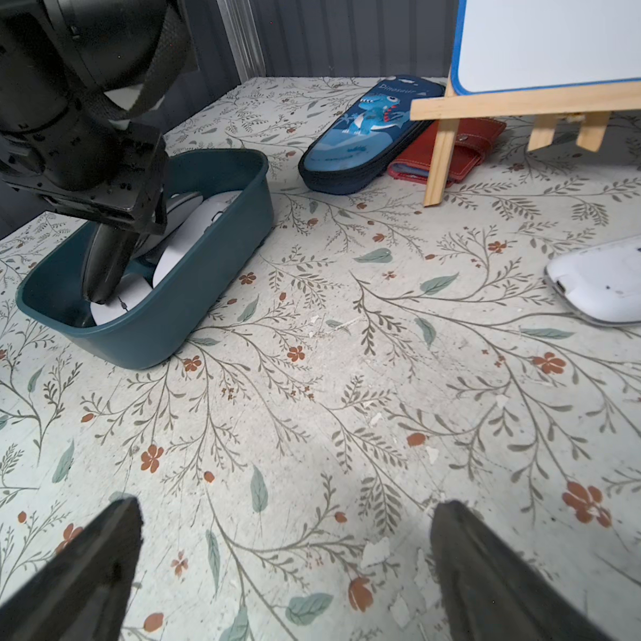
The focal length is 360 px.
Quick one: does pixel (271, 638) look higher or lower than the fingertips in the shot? lower
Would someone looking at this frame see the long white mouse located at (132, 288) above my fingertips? yes
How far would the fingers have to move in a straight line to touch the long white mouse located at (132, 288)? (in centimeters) 29.8
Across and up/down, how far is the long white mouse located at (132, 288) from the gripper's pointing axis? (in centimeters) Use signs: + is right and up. [-15.2, -4.4]
